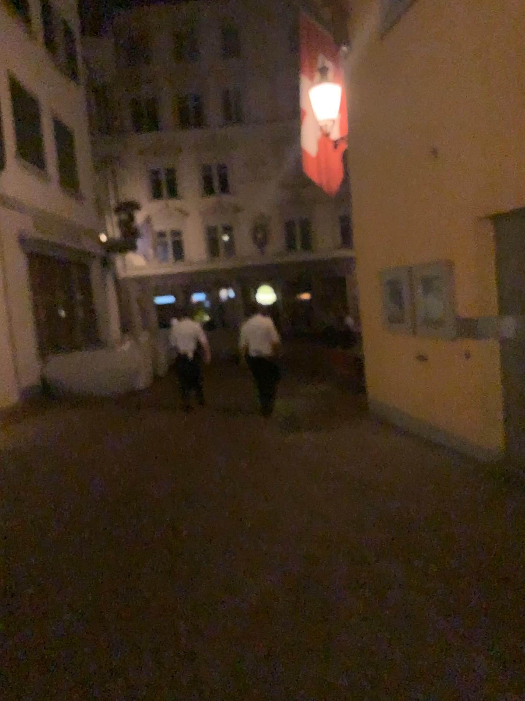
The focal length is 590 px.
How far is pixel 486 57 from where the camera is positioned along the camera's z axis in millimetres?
4348

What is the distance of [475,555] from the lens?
11.1 feet

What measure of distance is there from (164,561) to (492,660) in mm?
1961

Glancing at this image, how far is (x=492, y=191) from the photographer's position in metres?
4.48

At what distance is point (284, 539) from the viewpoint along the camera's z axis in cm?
387

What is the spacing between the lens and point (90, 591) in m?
3.33

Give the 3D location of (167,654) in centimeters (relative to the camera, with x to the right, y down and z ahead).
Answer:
(-42, 140, 266)

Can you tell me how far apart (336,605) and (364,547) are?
72 centimetres

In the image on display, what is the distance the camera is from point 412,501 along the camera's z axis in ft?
14.4

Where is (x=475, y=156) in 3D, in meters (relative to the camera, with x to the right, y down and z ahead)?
(1.66, -1.45, 4.60)

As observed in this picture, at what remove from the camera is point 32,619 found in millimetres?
3098

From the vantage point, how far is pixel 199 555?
146 inches

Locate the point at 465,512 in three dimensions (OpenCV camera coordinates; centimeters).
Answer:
(139, 115, 405)

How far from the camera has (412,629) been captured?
2.69 m
